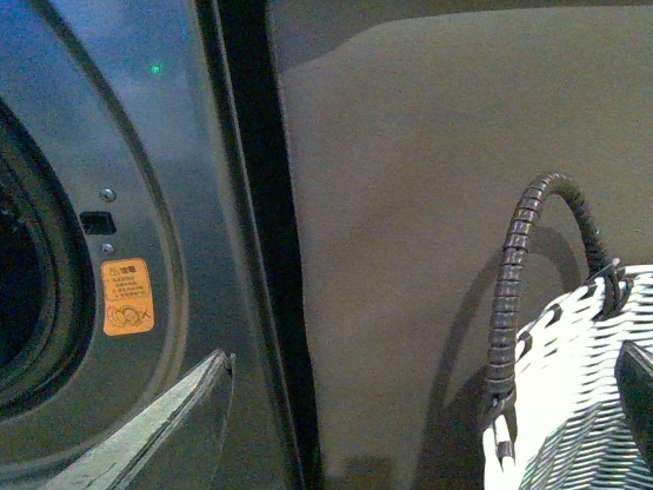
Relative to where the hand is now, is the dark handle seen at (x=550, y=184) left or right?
right

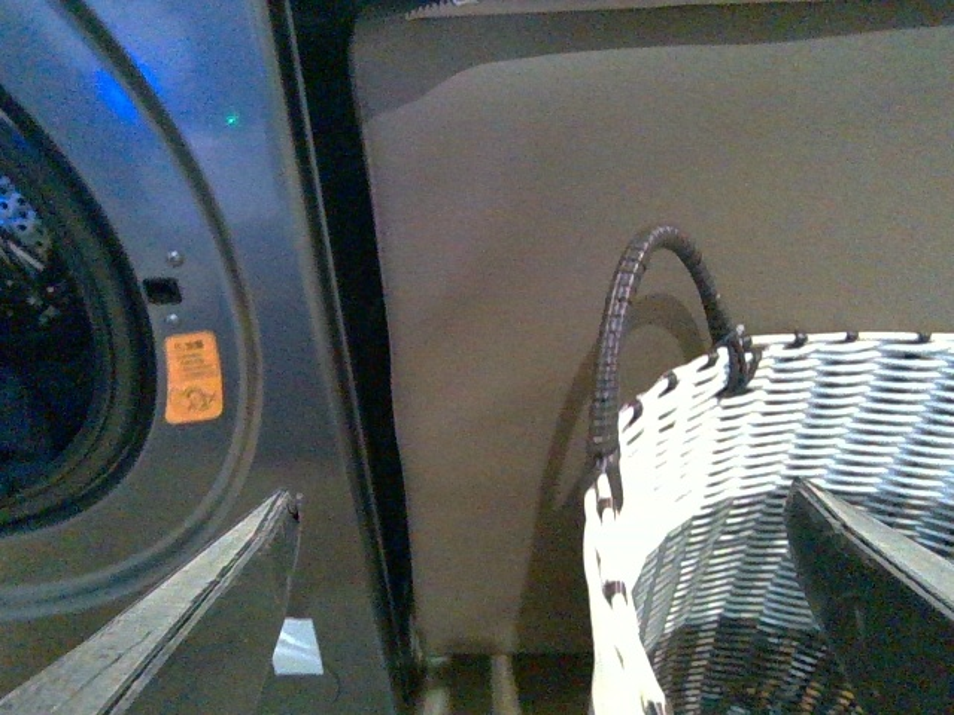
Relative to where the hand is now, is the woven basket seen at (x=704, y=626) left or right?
right

